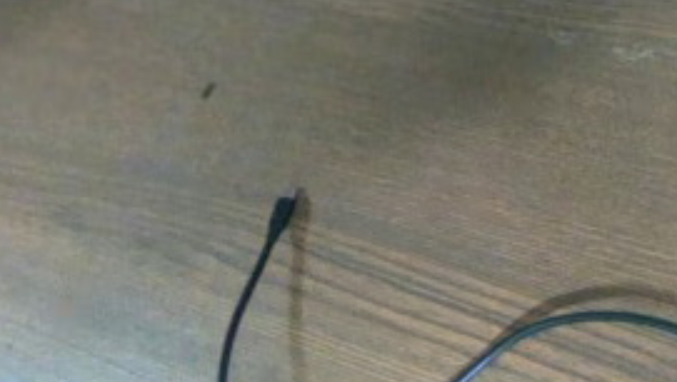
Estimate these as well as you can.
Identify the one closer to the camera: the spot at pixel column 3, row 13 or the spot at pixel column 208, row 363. the spot at pixel column 208, row 363
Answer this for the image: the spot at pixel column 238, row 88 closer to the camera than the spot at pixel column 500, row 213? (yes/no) no
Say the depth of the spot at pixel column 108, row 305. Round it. 49 cm
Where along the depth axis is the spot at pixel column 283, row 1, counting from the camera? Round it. 51 cm
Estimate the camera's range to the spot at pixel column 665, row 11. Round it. 39 cm
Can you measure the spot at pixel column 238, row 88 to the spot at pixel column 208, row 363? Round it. 16 cm
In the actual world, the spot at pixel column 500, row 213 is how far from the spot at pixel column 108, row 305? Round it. 23 cm
